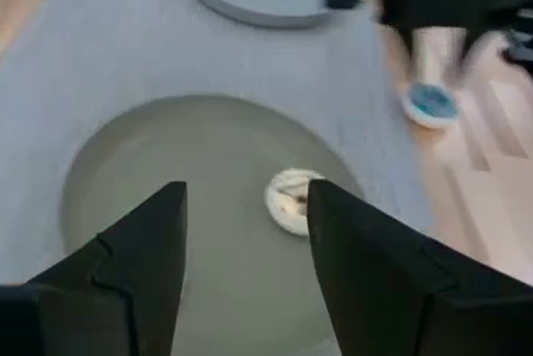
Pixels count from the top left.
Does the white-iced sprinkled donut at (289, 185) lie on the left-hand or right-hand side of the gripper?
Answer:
right
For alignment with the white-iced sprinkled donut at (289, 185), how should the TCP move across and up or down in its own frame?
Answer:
0.043 m right, 0.090 m down
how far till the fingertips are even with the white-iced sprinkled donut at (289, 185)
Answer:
about 0.184 m
